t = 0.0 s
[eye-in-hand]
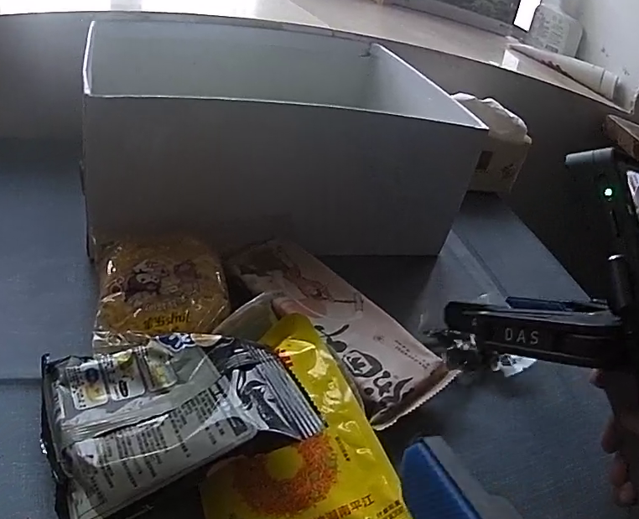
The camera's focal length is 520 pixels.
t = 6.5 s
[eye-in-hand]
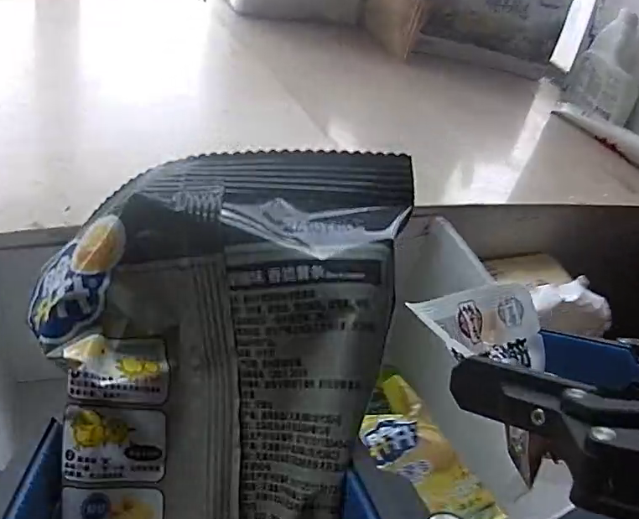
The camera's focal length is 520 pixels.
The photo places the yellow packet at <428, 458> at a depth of 27.4 centimetres.
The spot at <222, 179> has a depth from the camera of 10.1 centimetres.
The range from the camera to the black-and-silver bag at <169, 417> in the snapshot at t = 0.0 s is 21.6 centimetres.
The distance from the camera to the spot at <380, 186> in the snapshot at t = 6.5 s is 10.8 centimetres.
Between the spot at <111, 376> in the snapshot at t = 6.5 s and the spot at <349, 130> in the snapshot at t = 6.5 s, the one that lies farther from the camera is the spot at <349, 130> in the snapshot at t = 6.5 s.
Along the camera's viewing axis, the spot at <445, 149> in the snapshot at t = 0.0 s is 36.9 centimetres out.
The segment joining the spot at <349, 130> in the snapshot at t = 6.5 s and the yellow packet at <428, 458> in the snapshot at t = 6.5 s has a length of 24.3 centimetres.
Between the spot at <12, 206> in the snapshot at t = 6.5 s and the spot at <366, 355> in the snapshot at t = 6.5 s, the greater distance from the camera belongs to the spot at <12, 206> in the snapshot at t = 6.5 s.
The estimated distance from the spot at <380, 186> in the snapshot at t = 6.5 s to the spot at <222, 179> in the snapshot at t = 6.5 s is 3.3 centimetres.
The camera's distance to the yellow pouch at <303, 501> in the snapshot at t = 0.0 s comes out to 20.7 centimetres.
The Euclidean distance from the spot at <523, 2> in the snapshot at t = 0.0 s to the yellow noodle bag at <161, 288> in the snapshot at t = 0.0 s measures 101.6 centimetres.
